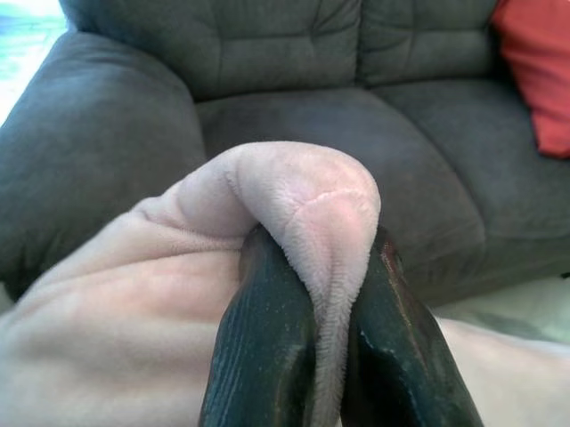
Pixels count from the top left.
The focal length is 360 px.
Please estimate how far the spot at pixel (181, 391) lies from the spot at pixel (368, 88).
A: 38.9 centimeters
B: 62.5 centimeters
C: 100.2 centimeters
C
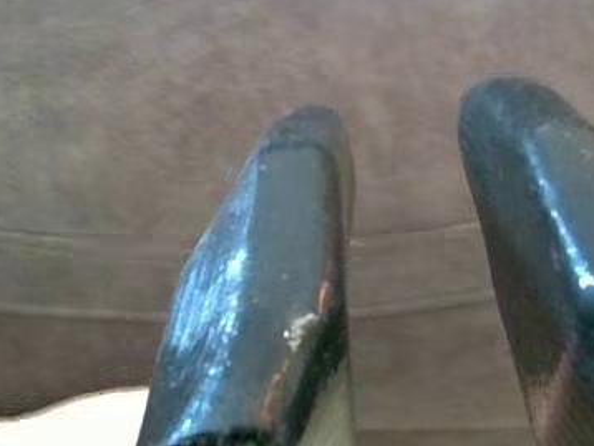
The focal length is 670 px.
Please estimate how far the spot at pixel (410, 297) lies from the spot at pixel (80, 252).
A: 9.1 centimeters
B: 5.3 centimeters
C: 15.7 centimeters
C
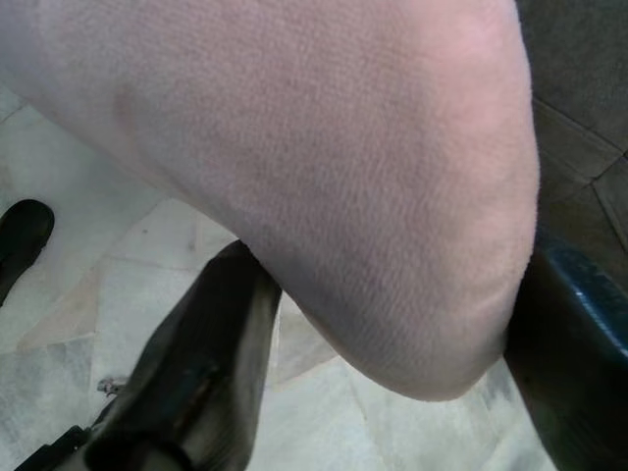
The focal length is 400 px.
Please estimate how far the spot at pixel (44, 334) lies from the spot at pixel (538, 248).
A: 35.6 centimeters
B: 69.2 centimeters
B
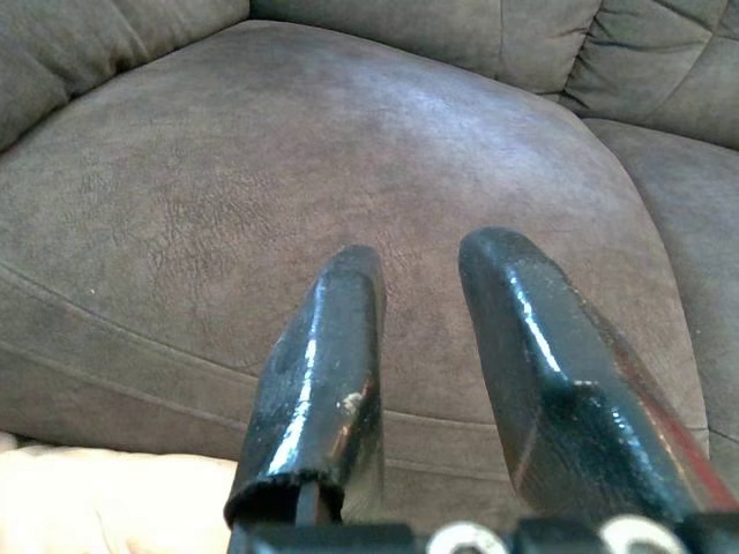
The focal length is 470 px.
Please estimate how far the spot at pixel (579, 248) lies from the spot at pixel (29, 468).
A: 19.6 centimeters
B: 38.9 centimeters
B
